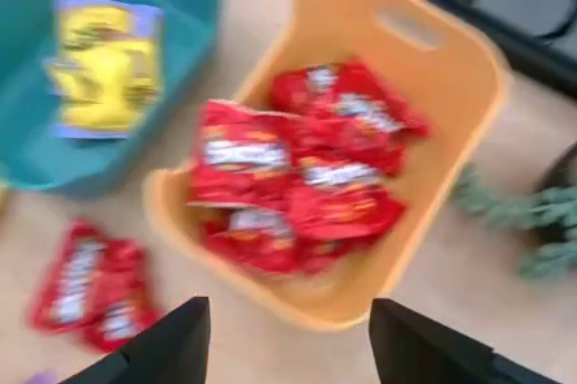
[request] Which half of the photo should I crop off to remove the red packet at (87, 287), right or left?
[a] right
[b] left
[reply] [b]
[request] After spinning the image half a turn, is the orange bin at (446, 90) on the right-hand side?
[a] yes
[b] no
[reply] [b]
